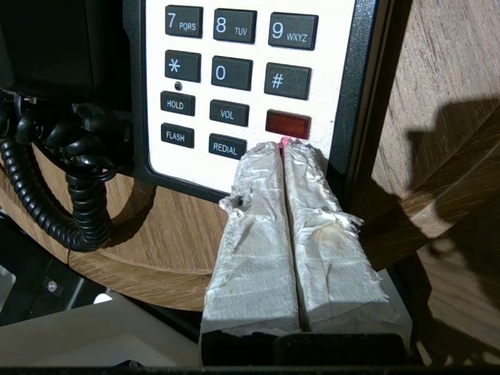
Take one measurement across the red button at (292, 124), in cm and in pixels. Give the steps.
Actual size ≈ 1.5 cm
Edges: (266, 120), (309, 128)
Apparent size = √((309 − 266)² + (128 − 120)²) = 44 px
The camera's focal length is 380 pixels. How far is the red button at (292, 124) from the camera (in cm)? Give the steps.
Distance from the camera = focal length × actual size ÷ apparent size = 380 × 1.5 ÷ 44 = 13.0 cm
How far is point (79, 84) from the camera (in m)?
0.138
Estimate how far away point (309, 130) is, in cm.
12.3
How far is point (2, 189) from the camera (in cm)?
25.0
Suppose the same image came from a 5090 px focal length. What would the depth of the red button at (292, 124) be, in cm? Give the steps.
Distance from the camera = focal length × actual size ÷ apparent size = 5090 × 1.5 ÷ 44 = 173.5 cm
